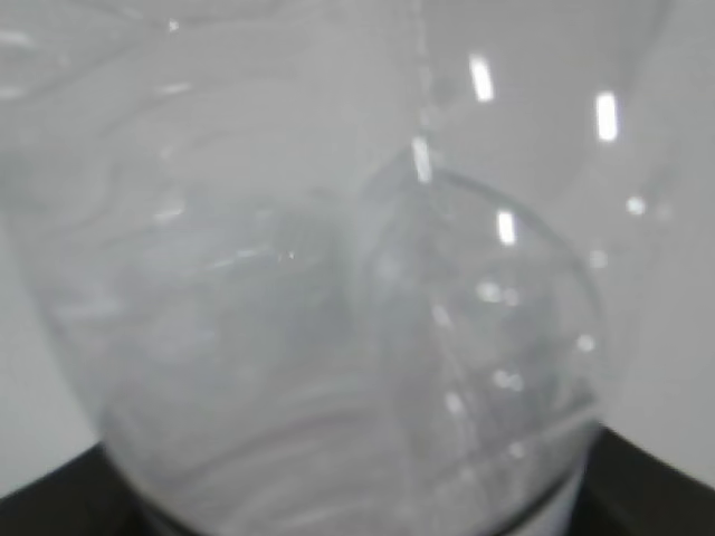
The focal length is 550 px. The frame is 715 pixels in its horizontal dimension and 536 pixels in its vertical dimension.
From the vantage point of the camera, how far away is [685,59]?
28.9 cm

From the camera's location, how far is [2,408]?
250mm

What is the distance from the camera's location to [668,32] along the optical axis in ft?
0.980

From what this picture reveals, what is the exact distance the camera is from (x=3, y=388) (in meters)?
0.252
